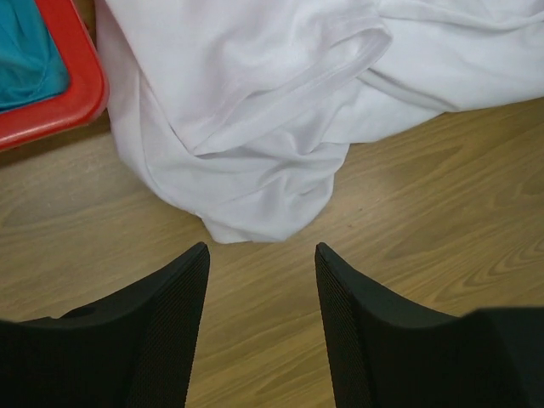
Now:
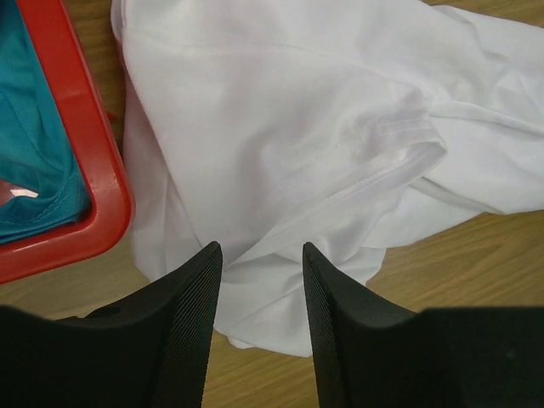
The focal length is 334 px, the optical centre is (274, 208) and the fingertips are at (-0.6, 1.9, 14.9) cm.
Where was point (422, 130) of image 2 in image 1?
[367, 18]
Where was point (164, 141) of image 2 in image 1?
[132, 38]
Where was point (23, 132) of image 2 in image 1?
[3, 30]
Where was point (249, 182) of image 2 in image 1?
[214, 78]
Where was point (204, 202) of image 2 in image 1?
[174, 95]
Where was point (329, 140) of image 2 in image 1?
[286, 38]
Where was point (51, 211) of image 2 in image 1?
[35, 92]
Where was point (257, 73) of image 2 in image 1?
out of view
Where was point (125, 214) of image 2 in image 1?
[100, 84]
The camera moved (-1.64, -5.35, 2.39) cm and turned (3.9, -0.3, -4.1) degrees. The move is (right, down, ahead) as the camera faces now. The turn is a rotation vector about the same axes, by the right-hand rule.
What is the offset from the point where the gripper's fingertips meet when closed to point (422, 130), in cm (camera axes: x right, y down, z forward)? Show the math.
Same point in image 1: (367, 18)
Lens distortion: small
Without the rotation = (367, 18) rotated by (-3.9, 0.3, 4.1) degrees = (378, 54)
Shift in y = 54 - 130 = -76 px
Pixels from centre = 54 - 208 = -154 px
Depth = (focal length * move down - pixels from centre * move ahead) / shift = (334 * (-5.35) - (-154) * 2.39) / (-76) = (-1786.9 - (-368.06)) / (-76) = -1418.84 / (-76) = 18.7 cm
Right of the camera = (x - centre x) * depth / focal length = (422 - 274) * 18.7 / 334 = 8.3 cm
Down from the camera = (y - centre y) * depth / focal length = (130 - 208) * 18.7 / 334 = -4.4 cm
From the fingertips = (right, down, depth) - fingertips = (8.3, -4.4, 18.7) - (-0.6, 1.9, 14.9) = (8.9, -6.3, 3.8) cm
Between the fingers? no
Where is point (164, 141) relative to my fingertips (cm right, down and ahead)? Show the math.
Same point in image 1: (132, 38)
Lens distortion: small
Without the rotation = (132, 38) rotated by (-3.9, 0.3, 4.1) degrees = (150, 57)
Shift in y = 57 - 141 = -84 px
Pixels from centre = 57 - 208 = -151 px
Depth = (focal length * move down - pixels from centre * move ahead) / shift = (334 * (-5.35) - (-151) * 2.39) / (-84) = (-1786.9 - (-360.89)) / (-84) = -1426.01 / (-84) = 17.0 cm
Right of the camera = (x - centre x) * depth / focal length = (164 - 274) * 17.0 / 334 = -5.6 cm
Down from the camera = (y - centre y) * depth / focal length = (141 - 208) * 17.0 / 334 = -3.4 cm
From the fingertips = (right, down, depth) - fingertips = (-5.6, -3.4, 17.0) - (-0.6, 1.9, 14.9) = (-5.0, -5.3, 2.1) cm
Between the fingers? no
